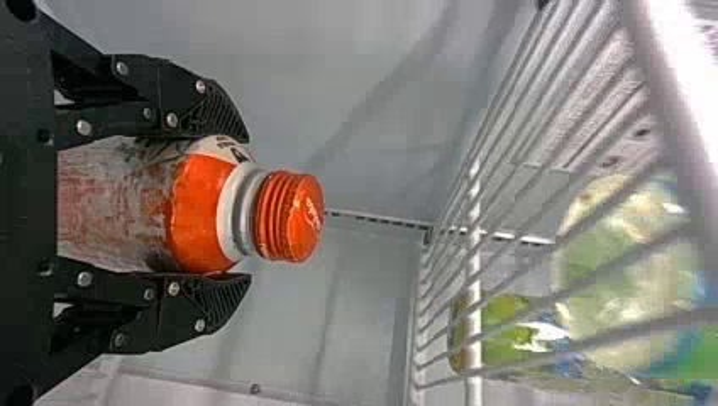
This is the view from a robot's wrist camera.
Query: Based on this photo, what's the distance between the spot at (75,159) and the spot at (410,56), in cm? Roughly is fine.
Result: Close to 18 centimetres.
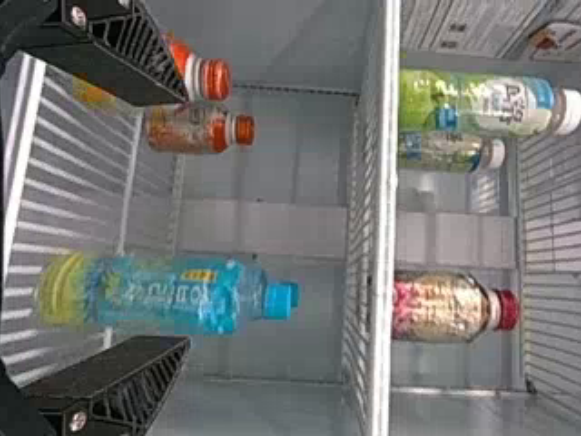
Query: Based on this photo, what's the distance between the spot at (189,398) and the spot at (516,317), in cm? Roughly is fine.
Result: Close to 39 centimetres.
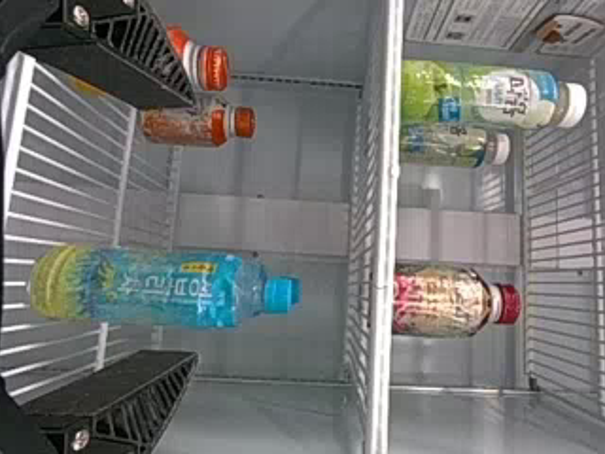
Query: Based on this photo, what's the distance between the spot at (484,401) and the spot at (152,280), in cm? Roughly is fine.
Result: Close to 47 centimetres.
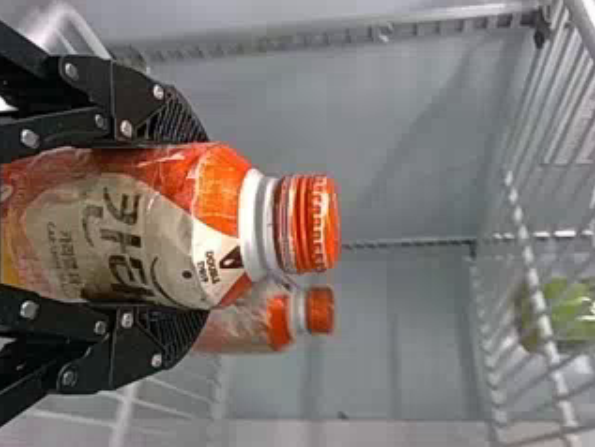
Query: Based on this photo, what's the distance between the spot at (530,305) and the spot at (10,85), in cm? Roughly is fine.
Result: Close to 30 centimetres.
